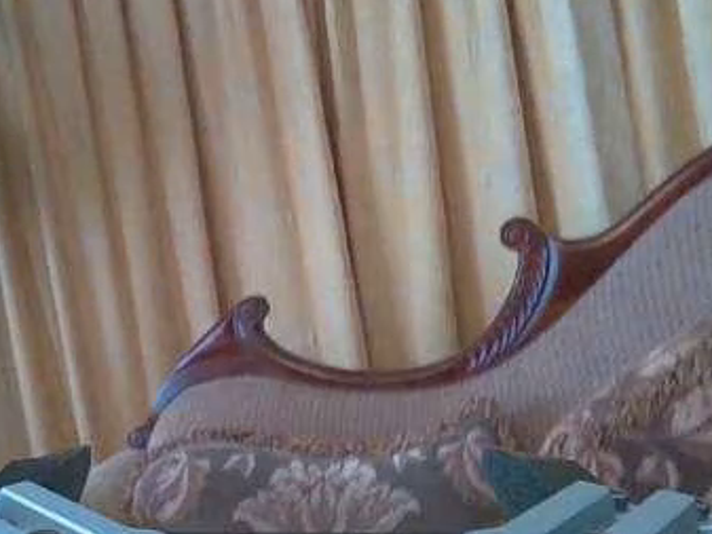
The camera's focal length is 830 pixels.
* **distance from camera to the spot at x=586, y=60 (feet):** 6
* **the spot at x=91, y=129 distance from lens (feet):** 8
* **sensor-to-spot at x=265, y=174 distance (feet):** 7
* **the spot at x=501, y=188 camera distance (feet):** 7
